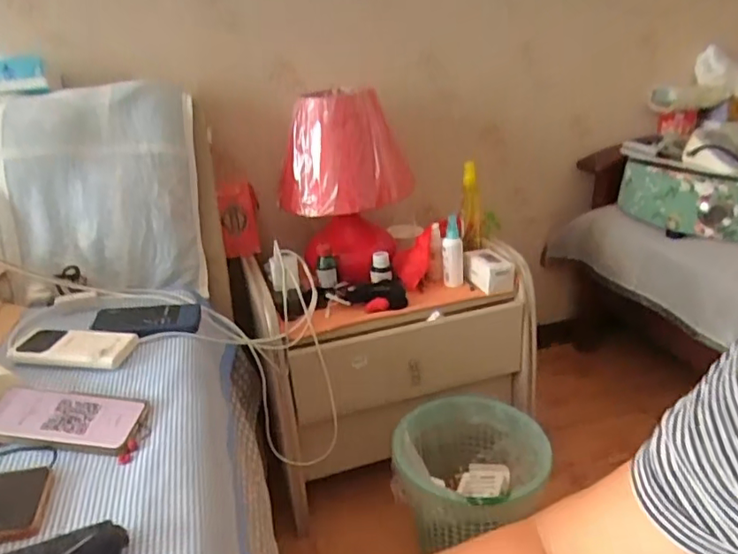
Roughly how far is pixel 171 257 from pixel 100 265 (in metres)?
0.11

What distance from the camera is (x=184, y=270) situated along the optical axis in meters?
0.93

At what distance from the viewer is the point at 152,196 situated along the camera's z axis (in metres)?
0.91

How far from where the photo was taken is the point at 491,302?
1035 millimetres

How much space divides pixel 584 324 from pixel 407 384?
30.92 inches

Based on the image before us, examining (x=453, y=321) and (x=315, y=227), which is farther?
(x=315, y=227)

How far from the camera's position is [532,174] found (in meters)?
1.45

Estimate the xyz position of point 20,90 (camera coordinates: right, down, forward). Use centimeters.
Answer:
(-59.1, -31.6, 92.1)

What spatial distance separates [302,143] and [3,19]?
696 millimetres

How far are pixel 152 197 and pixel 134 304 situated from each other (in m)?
0.19

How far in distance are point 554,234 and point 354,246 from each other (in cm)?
60.9

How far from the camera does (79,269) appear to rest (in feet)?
2.85

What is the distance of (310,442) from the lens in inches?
39.03

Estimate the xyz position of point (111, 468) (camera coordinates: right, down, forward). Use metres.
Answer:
(-0.255, 0.189, 0.544)

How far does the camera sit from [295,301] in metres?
0.98

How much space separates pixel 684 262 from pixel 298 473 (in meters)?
0.84

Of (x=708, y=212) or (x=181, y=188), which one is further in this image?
(x=708, y=212)

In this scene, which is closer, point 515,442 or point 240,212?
point 515,442

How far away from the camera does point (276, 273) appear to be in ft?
3.37

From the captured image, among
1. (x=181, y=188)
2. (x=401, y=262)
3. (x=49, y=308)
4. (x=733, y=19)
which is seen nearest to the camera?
(x=49, y=308)

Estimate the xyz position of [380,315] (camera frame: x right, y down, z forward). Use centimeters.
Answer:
(2.0, 6.7, 98.0)

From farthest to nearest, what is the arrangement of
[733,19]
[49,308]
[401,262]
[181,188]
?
[733,19]
[401,262]
[181,188]
[49,308]

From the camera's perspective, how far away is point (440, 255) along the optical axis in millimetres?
1111
